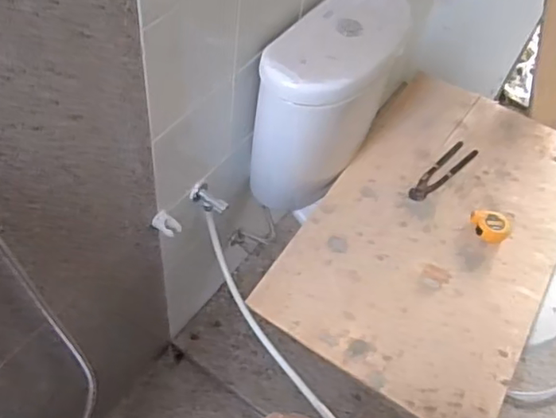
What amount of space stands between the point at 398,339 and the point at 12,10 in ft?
2.67

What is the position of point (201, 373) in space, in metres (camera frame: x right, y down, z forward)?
(-0.198, 0.426, 1.456)

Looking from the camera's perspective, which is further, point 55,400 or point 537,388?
point 537,388

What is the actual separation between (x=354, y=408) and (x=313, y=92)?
0.84 meters

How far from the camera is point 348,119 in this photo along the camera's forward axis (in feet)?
3.58

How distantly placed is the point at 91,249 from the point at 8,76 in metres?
0.37

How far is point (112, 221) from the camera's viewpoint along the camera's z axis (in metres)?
0.88

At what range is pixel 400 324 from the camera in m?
1.06

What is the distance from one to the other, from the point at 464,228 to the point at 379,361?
356 millimetres

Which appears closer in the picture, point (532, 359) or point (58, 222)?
point (58, 222)

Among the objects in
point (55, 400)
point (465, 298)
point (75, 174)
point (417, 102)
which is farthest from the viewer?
point (417, 102)

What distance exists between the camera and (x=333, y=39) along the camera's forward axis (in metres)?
1.01

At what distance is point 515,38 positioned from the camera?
6.173 feet

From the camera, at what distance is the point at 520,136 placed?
1387 mm

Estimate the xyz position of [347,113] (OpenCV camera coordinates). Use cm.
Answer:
(12.9, -17.8, 106.9)

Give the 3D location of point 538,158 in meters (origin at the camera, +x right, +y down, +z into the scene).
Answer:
(0.612, -0.117, 1.358)

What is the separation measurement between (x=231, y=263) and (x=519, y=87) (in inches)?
53.23

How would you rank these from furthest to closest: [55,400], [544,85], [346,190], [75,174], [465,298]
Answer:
[544,85] > [346,190] > [465,298] > [55,400] > [75,174]

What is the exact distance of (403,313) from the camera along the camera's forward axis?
106.8cm

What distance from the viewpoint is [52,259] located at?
78.4cm

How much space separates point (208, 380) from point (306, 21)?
3.007 ft

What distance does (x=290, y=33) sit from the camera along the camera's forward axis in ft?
3.35

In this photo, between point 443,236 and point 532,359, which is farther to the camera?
point 532,359
